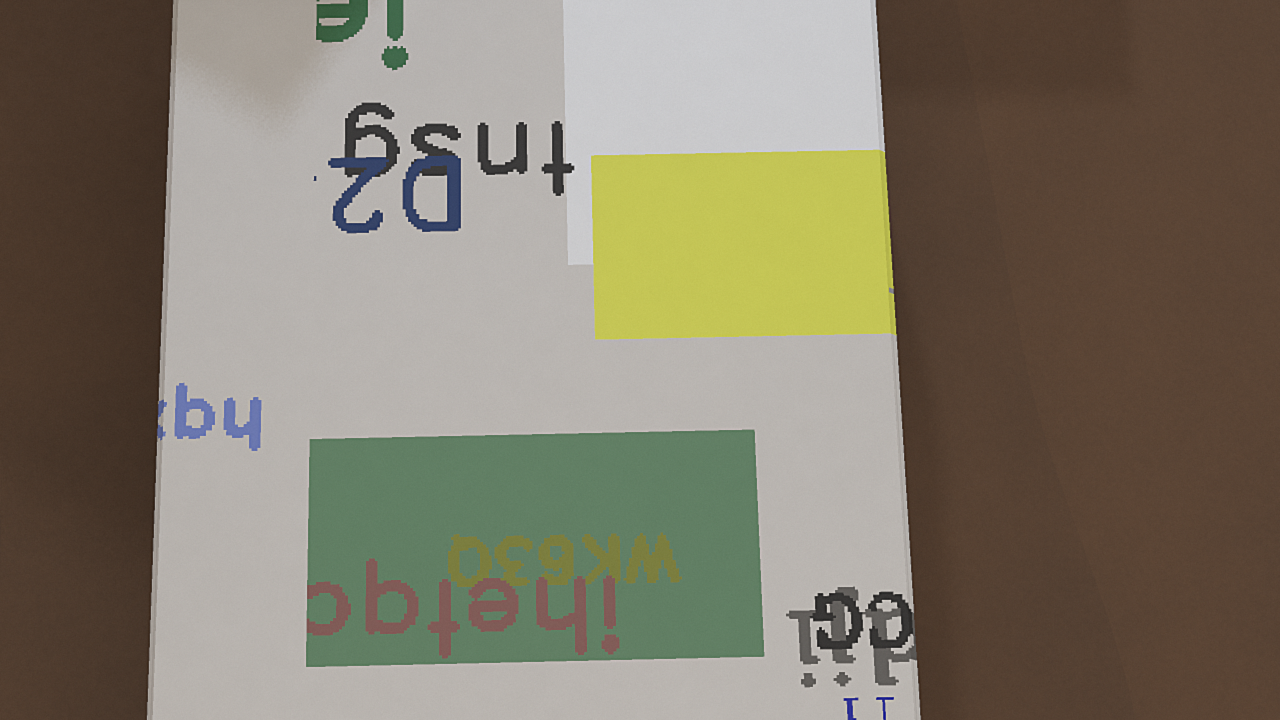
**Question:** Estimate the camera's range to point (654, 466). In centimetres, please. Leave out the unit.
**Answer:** 37.5

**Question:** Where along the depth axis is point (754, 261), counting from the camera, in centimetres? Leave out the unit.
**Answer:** 38.6

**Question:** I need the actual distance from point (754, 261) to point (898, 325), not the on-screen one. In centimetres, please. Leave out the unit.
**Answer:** 4.6

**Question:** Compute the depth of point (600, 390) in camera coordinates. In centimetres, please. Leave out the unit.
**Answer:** 37.9

